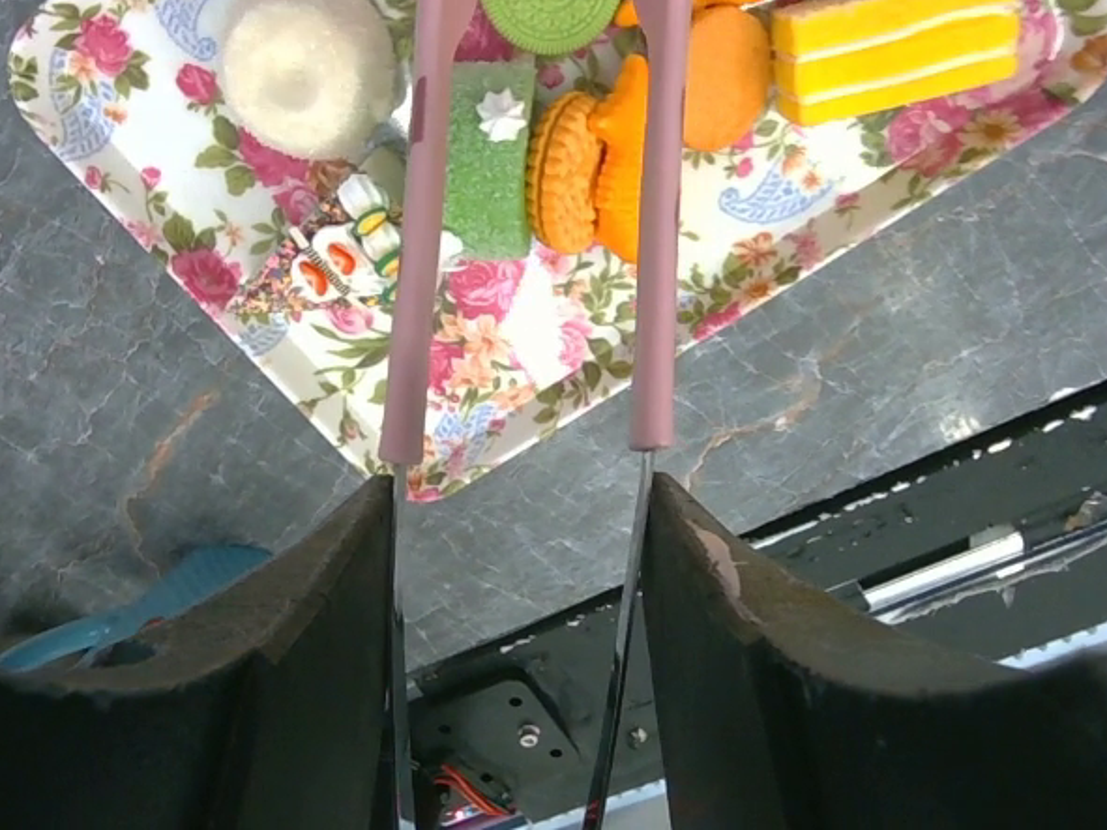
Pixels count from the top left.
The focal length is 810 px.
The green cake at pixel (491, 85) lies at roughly 23.1 cm from the camera.
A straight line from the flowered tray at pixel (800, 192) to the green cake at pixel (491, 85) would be 11.6 cm long.
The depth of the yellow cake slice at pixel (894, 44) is 23.1 cm.
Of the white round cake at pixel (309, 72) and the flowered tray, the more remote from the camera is the flowered tray.
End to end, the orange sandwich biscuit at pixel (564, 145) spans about 4.6 cm.
